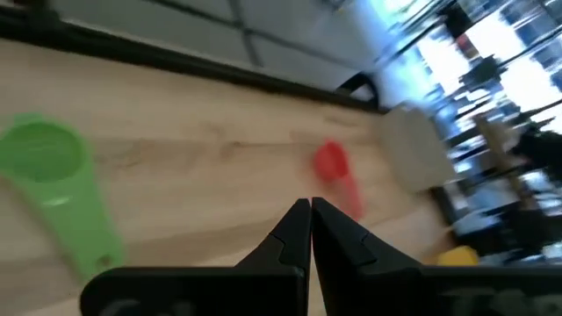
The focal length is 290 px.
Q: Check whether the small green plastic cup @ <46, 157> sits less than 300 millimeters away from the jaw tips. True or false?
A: true
